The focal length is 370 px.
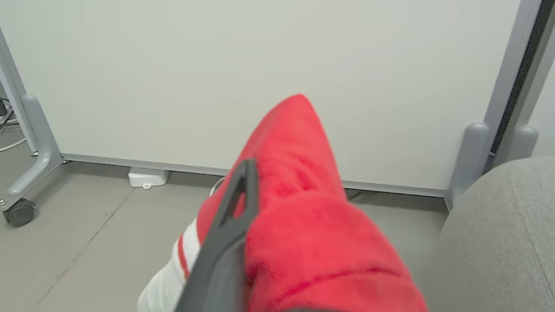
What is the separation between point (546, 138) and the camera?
26.11 inches

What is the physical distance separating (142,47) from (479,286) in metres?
0.659

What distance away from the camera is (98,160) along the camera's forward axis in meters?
0.898

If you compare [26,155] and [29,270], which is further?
[26,155]

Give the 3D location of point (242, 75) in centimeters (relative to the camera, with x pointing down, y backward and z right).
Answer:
(-15.3, -69.7, -6.7)

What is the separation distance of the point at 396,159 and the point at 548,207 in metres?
0.403

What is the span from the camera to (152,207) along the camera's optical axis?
0.852 meters

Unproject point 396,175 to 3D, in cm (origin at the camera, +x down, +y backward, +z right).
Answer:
(4.1, -76.9, 24.3)

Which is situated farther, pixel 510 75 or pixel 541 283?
pixel 510 75

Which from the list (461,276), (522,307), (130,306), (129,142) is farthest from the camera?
(129,142)

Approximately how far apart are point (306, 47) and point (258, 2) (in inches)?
4.39

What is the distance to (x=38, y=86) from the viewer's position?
80.0 cm

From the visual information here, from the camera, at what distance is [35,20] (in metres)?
0.705

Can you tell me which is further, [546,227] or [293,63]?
[293,63]

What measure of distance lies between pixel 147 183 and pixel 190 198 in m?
0.127

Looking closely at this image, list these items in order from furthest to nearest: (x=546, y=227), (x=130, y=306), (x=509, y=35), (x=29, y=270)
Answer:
(x=29, y=270) → (x=130, y=306) → (x=509, y=35) → (x=546, y=227)

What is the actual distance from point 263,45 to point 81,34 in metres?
0.367

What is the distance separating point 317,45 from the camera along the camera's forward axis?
637 mm

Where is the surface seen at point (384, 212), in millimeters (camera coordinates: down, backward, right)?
(124, -829, 237)

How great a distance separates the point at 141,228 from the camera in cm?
80.0

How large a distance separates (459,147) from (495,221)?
36.5 cm

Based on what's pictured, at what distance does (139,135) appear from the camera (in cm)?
82.9

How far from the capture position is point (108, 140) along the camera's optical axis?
856mm
